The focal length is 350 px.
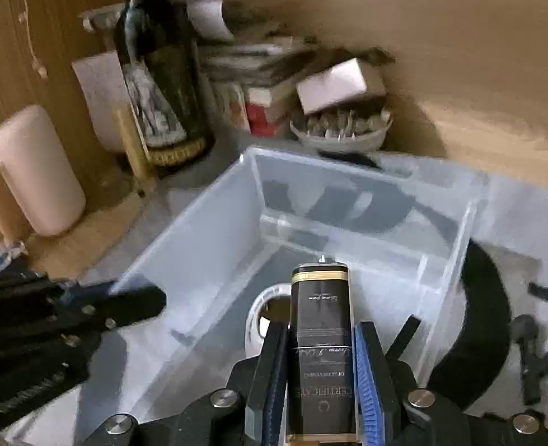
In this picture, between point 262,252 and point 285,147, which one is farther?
point 285,147

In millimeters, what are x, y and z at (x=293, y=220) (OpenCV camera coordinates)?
(15, -2, 273)

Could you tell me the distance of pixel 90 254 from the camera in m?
0.331

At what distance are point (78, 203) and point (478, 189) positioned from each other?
0.450 metres

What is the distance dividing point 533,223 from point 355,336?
24.8 cm

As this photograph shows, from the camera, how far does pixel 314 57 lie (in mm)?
314

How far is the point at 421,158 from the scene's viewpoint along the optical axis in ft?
1.074

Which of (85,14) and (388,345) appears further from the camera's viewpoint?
(85,14)

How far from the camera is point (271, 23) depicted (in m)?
0.371

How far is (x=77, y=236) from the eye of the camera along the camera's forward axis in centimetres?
36.4

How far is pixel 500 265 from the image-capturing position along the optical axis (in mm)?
224

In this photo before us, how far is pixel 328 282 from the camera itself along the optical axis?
12.4 cm

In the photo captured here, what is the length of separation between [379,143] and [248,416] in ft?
1.037

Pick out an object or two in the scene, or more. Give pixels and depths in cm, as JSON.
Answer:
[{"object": "small bottle", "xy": [321, 359], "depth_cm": 10.5}]

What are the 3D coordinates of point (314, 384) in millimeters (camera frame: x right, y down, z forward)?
(12, 51, 101)

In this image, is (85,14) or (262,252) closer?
(262,252)

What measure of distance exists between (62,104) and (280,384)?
45.2cm

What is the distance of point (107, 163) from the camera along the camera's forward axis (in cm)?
47.0
